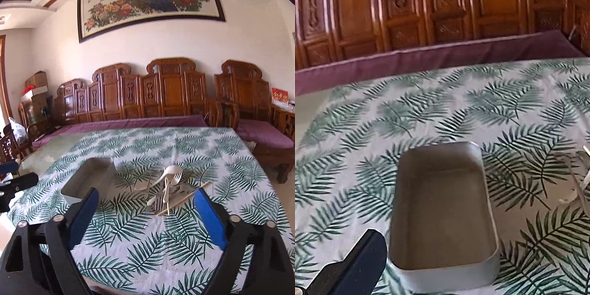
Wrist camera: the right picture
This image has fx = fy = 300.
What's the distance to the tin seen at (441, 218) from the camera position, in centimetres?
40.4

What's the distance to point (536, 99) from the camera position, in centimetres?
62.5

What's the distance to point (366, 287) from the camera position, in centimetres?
10.3

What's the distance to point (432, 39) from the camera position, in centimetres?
139.2

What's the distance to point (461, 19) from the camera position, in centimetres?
134.1

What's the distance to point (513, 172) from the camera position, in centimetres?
45.7

